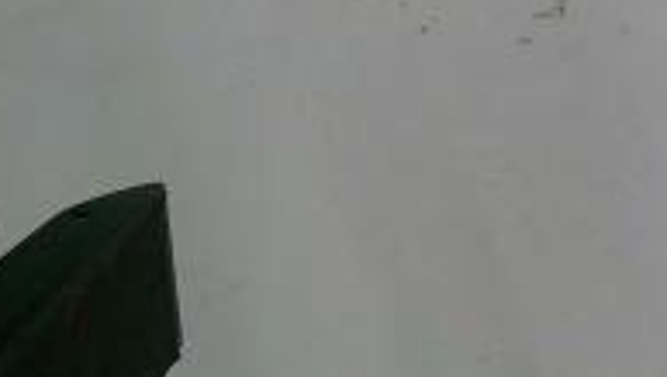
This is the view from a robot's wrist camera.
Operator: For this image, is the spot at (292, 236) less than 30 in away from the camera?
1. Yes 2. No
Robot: 1. Yes
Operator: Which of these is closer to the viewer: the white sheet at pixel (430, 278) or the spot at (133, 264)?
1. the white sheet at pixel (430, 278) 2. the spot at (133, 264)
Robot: 2. the spot at (133, 264)
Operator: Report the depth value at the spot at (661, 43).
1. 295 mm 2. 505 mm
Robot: 1. 295 mm
